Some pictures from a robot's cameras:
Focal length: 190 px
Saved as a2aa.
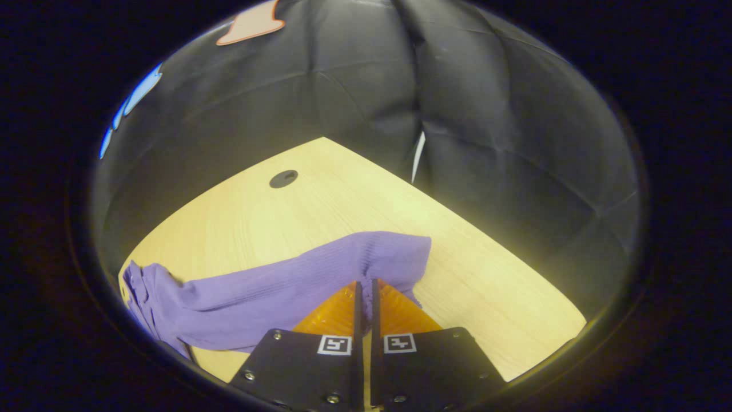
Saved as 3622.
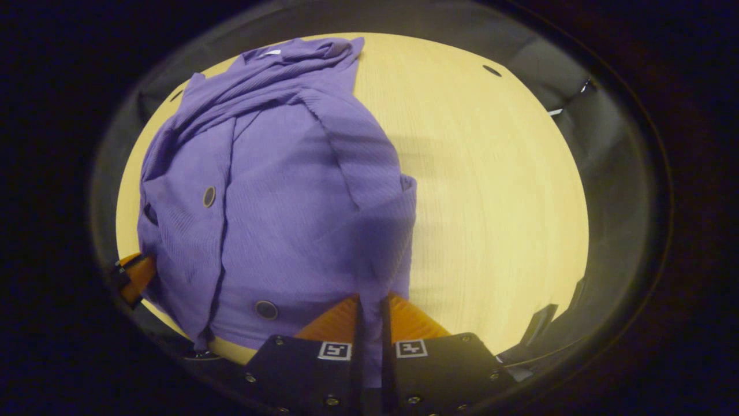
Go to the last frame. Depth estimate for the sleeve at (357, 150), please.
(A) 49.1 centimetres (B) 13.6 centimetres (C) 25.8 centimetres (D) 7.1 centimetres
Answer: B
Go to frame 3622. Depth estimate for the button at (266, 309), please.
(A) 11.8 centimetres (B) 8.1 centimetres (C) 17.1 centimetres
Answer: A
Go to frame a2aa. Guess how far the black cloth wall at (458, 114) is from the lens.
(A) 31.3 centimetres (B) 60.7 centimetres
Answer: A
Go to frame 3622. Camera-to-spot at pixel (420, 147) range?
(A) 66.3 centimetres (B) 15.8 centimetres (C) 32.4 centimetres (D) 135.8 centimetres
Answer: B
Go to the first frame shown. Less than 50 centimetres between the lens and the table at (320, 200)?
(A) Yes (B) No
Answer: A
